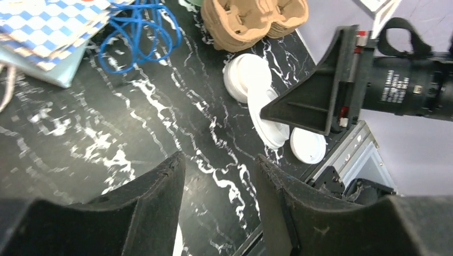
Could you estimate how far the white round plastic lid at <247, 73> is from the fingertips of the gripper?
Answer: Around 295 millimeters, I'd say.
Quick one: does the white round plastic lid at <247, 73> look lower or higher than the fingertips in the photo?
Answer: In the photo, the white round plastic lid at <247, 73> appears higher than the fingertips.
